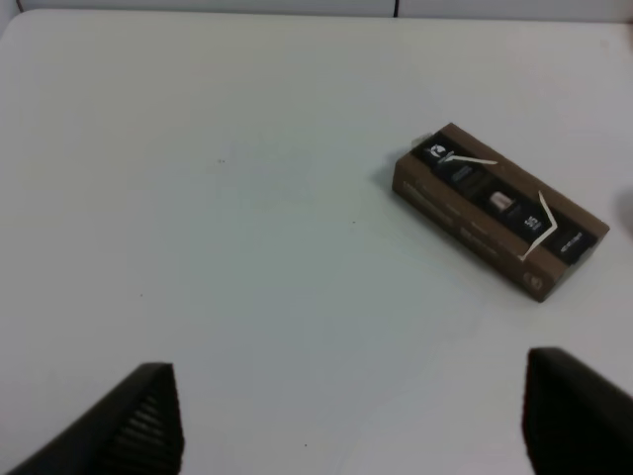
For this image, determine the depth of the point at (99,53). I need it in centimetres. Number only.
59.1

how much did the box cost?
i can't tell the price of the box from this photo.

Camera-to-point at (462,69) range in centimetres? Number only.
60.5

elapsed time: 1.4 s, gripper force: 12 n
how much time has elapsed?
1.4 seconds have elapsed.

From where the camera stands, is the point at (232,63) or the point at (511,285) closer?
point at (511,285)

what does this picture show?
a dark brown box with black panels and pale markings lies on a mostly empty white table, with dark blurry gripper fingers at the bottom corners.

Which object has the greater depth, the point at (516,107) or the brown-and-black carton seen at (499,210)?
point at (516,107)

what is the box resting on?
a white tabletop

